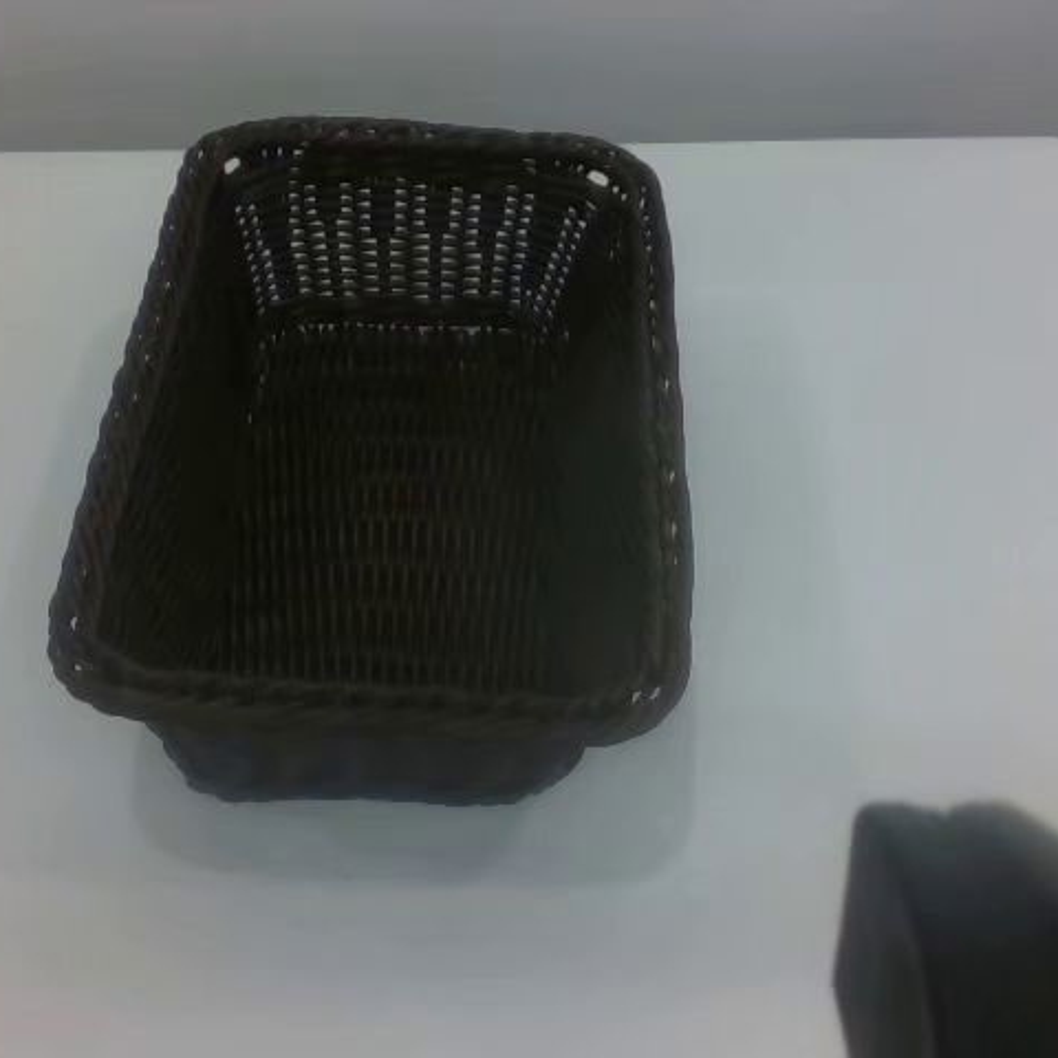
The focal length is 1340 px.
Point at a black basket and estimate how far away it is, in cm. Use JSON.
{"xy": [386, 452], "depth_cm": 57.4}
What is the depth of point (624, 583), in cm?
44.7
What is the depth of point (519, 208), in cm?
58.9
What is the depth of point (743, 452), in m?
0.593
